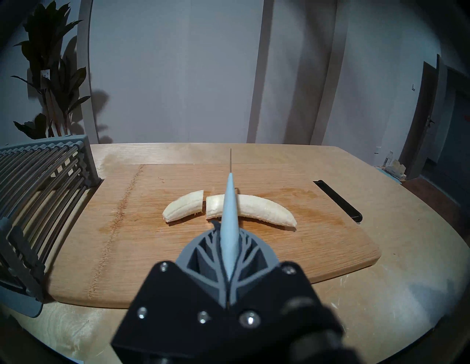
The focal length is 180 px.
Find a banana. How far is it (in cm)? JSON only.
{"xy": [188, 205], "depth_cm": 21.5}
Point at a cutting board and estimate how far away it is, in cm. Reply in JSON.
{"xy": [119, 235], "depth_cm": 18.7}
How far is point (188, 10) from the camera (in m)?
1.11
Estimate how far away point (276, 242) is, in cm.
20.1
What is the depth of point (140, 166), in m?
0.33
